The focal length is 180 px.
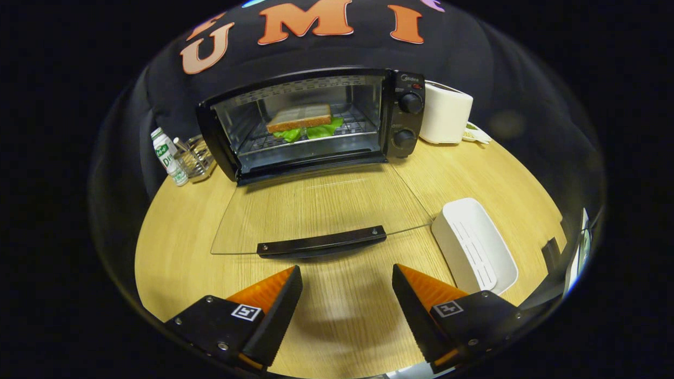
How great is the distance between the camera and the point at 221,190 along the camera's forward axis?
300mm

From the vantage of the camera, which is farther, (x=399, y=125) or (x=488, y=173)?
(x=488, y=173)

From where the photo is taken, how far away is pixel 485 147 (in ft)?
1.20

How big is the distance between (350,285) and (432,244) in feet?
0.39

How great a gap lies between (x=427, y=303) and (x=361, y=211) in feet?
0.58

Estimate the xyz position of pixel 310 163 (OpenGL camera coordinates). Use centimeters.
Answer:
(-4.2, 4.8, -27.6)

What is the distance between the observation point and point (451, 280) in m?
0.15

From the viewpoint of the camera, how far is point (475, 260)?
0.417ft

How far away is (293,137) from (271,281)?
21.9 cm

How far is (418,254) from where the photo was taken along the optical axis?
0.611ft

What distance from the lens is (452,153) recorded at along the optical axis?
1.121ft

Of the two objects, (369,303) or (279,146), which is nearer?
(369,303)

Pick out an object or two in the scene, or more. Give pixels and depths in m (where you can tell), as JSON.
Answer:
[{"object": "toaster oven", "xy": [317, 120], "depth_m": 0.242}, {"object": "bench", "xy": [171, 250]}, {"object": "door handle", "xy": [322, 242], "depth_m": 0.159}, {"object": "white tray", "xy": [473, 245], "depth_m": 0.142}]

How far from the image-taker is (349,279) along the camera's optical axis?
17.1 cm

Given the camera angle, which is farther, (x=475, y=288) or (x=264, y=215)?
(x=264, y=215)

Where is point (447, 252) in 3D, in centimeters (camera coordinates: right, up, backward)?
(13.2, -8.5, -16.9)

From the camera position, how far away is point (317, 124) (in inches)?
9.62

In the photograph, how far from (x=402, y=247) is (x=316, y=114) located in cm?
25.0
